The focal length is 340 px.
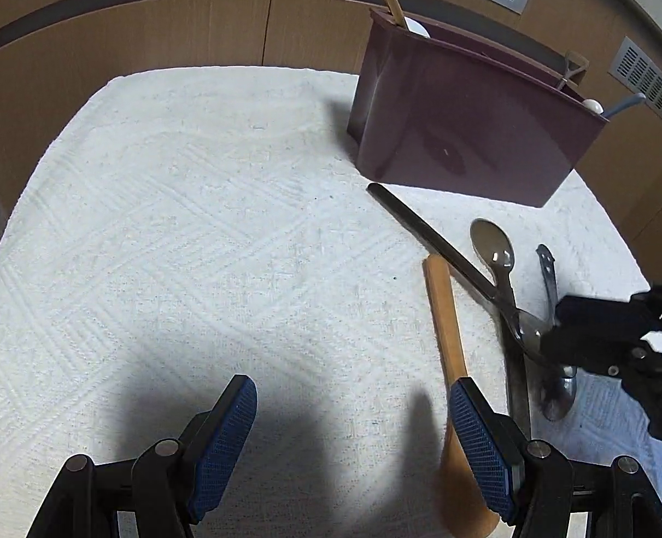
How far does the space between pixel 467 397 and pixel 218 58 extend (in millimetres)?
403

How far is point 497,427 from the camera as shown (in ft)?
0.246

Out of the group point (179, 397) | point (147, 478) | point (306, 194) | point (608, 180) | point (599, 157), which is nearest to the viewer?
point (147, 478)

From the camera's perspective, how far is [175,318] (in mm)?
138

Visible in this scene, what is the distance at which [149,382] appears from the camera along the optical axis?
0.389ft

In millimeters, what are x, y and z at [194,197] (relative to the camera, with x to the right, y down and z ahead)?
(-81, -43, 184)

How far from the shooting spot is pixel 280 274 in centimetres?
16.2

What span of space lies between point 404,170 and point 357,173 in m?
0.032

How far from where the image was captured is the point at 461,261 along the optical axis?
181 mm

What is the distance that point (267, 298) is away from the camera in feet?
0.502

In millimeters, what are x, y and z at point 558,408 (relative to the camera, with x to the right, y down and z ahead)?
(121, 73, 138)

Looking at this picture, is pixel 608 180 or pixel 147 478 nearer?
pixel 147 478

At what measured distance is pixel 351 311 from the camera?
15.6cm

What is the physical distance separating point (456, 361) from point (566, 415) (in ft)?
0.255

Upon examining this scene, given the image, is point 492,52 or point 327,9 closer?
point 492,52

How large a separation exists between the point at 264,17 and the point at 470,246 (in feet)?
1.055

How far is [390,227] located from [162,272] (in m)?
0.129

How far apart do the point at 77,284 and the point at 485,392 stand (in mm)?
211

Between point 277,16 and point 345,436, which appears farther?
point 277,16

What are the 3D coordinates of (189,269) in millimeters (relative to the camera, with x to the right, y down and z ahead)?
(-69, 0, 155)

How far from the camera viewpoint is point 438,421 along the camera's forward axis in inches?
5.08

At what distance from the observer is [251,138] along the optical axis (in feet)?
0.751

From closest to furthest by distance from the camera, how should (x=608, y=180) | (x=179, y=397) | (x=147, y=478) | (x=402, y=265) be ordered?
(x=147, y=478), (x=179, y=397), (x=402, y=265), (x=608, y=180)
